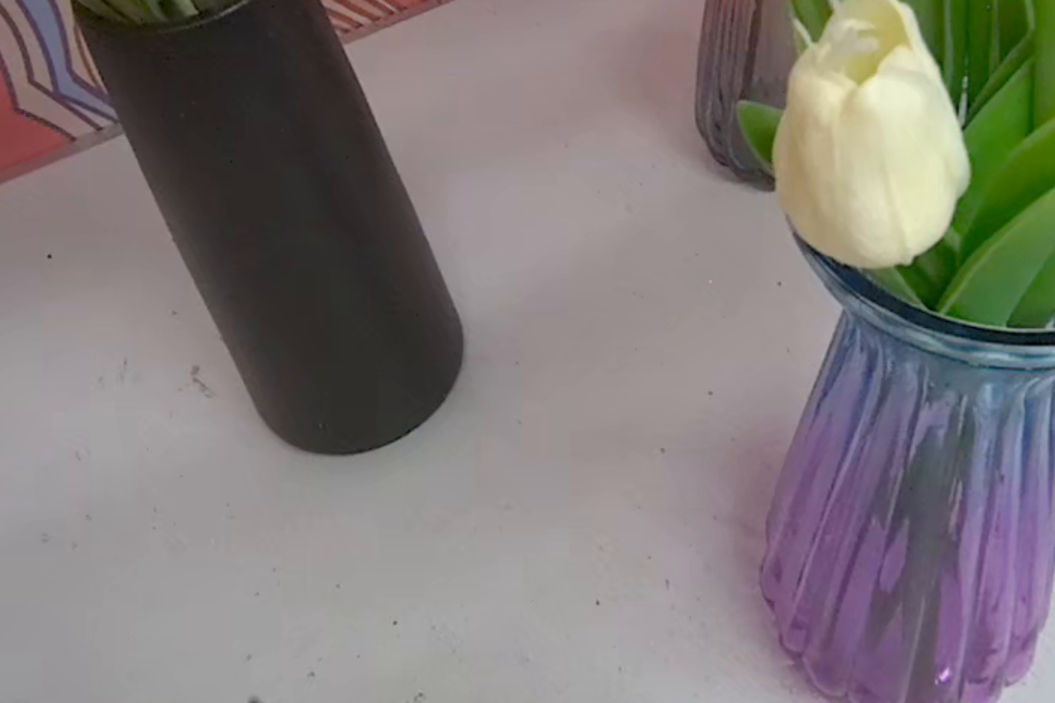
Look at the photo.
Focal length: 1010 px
Which direction would be a mistaken instruction for sliding from the purple vase at 920,490 over to the black vase at 240,102 in this image, right or left?
right
Is it accurate to tell a viewer of this photo that the black vase at 240,102 sits on the right side of the purple vase at 920,490?
no
